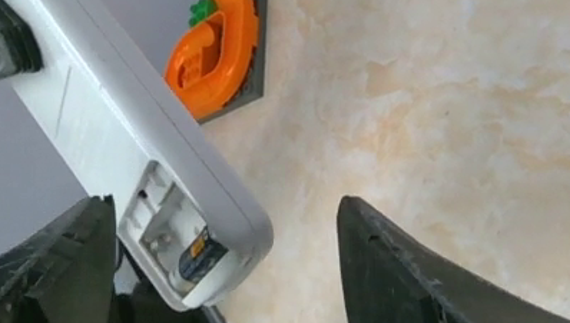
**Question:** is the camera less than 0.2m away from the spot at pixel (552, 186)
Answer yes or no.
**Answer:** no

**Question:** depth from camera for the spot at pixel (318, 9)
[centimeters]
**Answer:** 52.6cm

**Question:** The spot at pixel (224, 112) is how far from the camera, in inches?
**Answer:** 23.9in

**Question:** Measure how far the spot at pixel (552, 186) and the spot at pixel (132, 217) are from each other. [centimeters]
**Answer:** 24.7cm

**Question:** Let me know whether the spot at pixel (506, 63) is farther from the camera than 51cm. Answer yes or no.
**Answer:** no

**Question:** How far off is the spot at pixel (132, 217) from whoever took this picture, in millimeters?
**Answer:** 174mm

